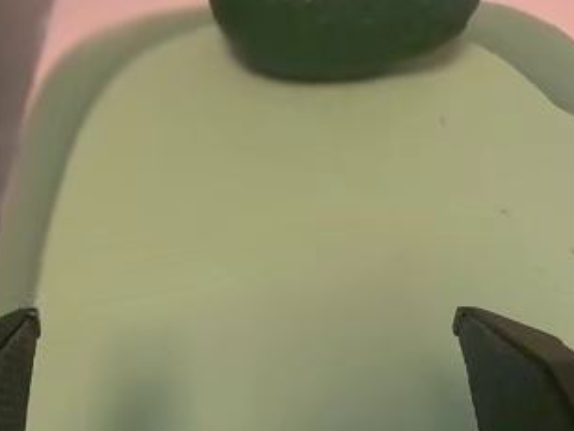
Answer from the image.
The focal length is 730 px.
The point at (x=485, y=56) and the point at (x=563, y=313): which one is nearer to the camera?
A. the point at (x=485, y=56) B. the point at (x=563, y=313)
B
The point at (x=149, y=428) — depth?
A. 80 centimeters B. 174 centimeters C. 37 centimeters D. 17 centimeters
D
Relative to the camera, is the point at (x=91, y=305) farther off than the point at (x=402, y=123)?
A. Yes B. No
B
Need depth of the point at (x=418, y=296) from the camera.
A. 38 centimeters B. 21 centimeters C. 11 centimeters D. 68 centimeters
B
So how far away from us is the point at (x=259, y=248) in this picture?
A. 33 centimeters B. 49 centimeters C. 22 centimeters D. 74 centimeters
C
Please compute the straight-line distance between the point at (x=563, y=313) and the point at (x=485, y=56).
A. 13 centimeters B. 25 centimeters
A
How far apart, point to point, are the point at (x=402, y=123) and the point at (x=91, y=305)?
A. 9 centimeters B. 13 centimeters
B
